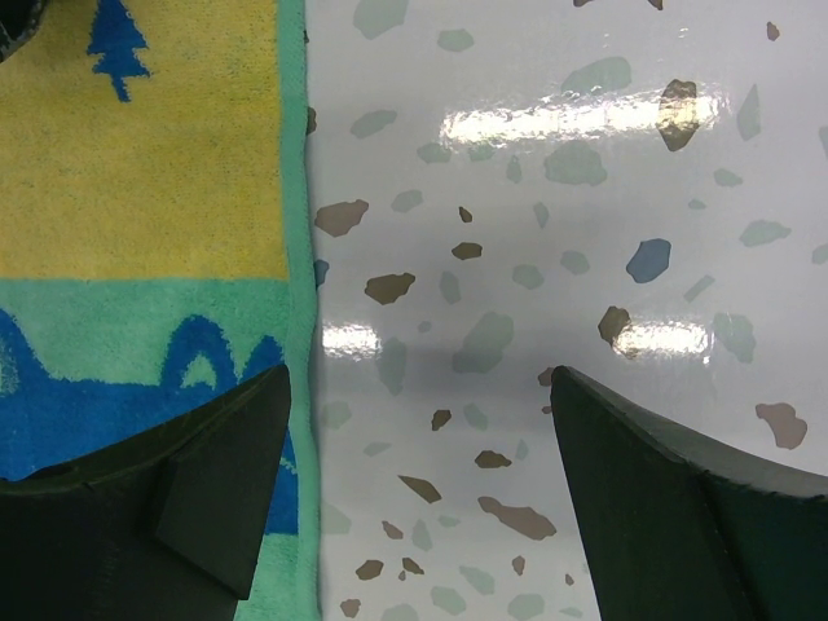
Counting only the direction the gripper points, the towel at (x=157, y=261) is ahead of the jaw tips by 6 cm.
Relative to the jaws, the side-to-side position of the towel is 10 cm left.
